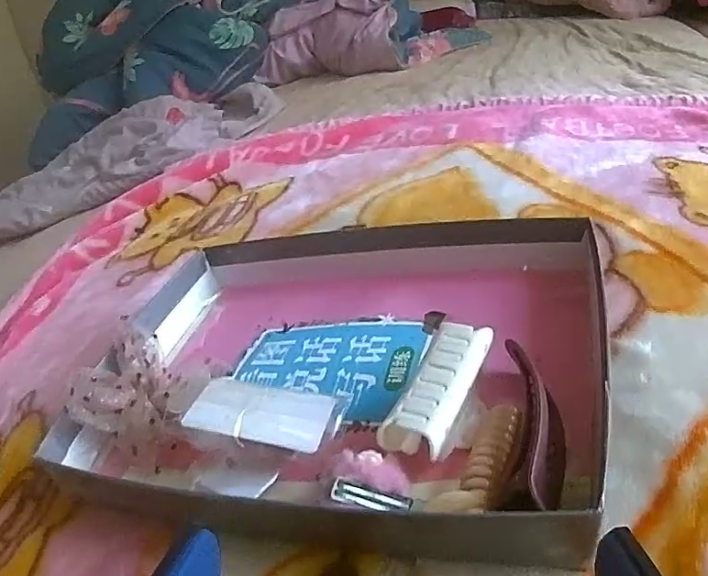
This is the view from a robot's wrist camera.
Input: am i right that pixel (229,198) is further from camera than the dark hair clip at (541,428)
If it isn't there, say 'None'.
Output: yes
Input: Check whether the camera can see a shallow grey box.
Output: yes
